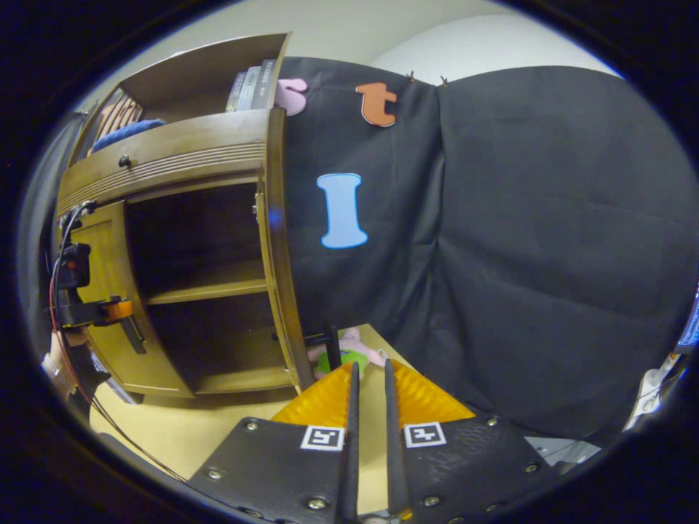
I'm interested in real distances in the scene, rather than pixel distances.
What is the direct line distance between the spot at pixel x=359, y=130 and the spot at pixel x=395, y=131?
178 mm.

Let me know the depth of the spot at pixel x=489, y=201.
681 mm.

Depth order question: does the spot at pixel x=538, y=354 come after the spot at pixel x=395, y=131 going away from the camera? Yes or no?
No.

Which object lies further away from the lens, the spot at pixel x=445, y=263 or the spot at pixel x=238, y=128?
The spot at pixel x=445, y=263.

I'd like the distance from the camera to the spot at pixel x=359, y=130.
699 mm.

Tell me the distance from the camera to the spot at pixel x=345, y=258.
808 mm.

